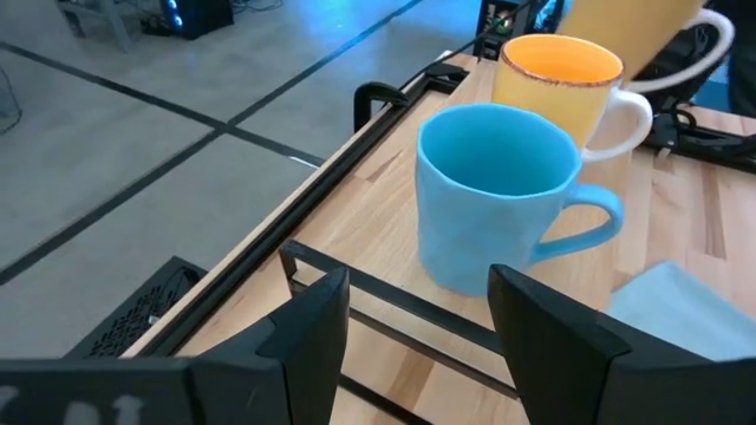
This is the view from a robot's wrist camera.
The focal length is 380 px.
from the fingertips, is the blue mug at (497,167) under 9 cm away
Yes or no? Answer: No
